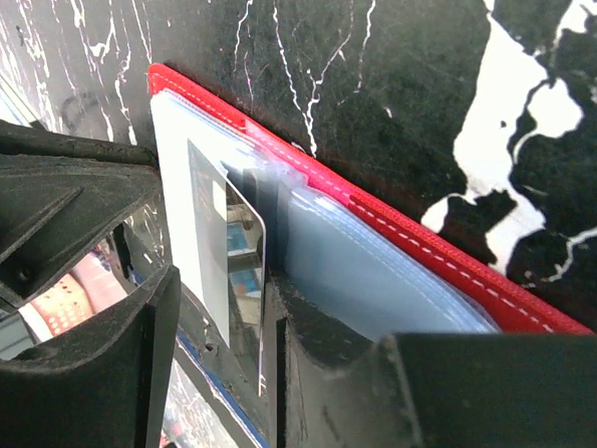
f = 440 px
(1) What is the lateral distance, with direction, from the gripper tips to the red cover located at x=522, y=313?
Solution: 6.2 cm right
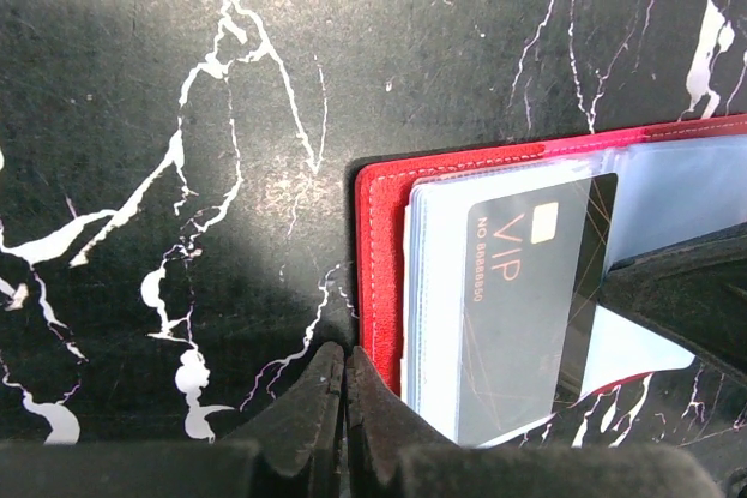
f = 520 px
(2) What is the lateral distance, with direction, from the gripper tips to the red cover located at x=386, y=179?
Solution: 1.2 cm right
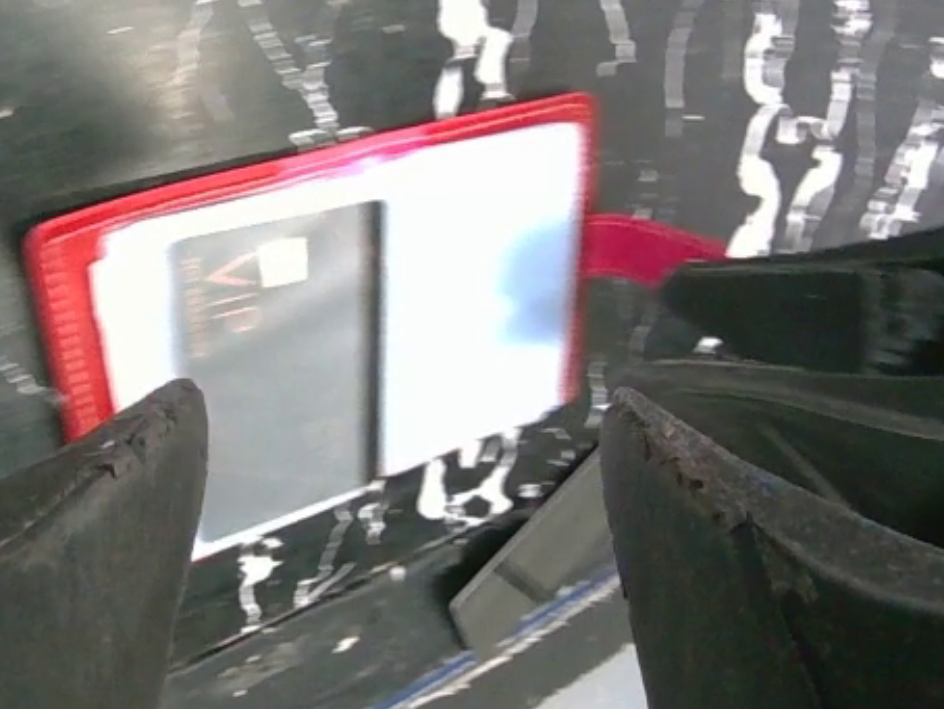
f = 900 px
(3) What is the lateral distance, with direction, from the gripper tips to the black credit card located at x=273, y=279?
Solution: 3.0 cm left
